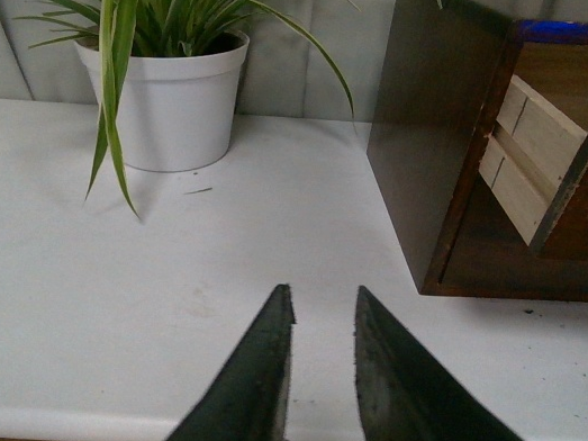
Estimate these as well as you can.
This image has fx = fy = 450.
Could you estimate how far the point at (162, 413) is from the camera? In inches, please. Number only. 10.3
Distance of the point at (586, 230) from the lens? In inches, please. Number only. 8.5
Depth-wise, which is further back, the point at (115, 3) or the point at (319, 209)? point at (319, 209)
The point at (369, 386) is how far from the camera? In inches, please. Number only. 3.4
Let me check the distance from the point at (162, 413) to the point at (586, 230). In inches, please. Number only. 9.7
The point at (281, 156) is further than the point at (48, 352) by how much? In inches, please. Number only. 10.2
